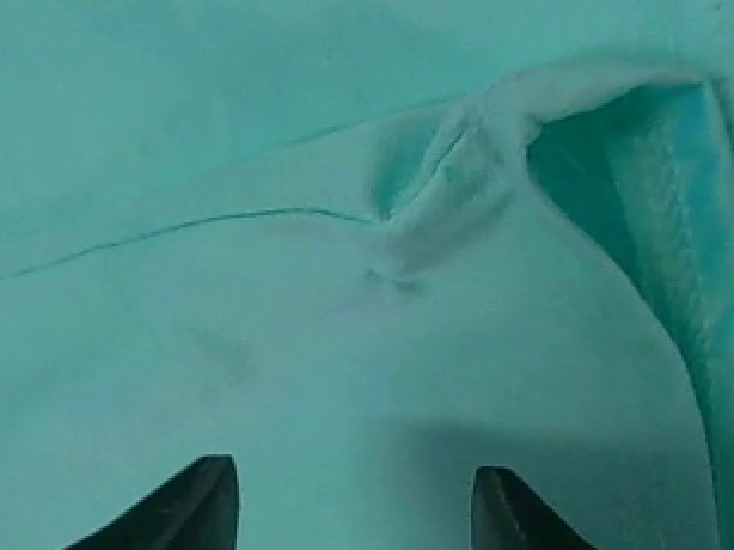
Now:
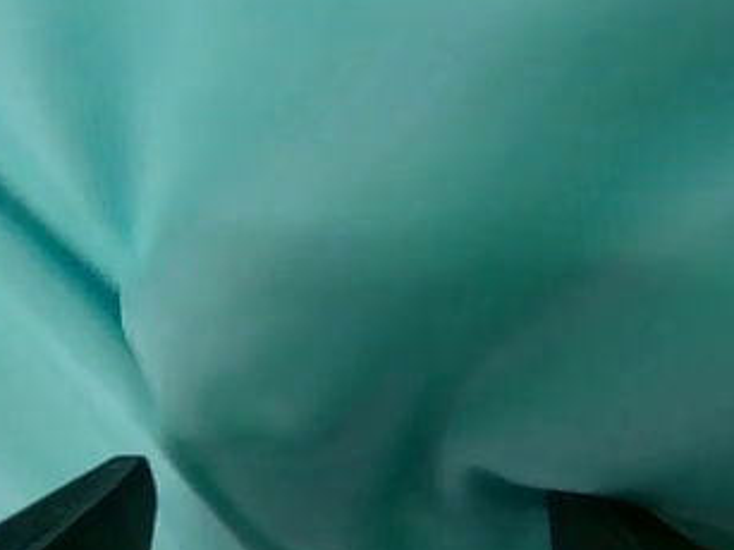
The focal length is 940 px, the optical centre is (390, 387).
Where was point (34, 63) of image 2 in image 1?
out of view
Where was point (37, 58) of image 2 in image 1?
out of view
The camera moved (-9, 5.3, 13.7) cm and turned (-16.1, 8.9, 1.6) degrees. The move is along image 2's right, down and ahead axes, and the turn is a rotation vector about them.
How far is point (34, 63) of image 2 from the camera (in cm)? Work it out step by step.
In image 1: out of view, so can't triangulate
Estimated depth ≈ 14.3 cm
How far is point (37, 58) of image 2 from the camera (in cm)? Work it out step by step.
In image 1: out of view, so can't triangulate
Estimated depth ≈ 14.2 cm
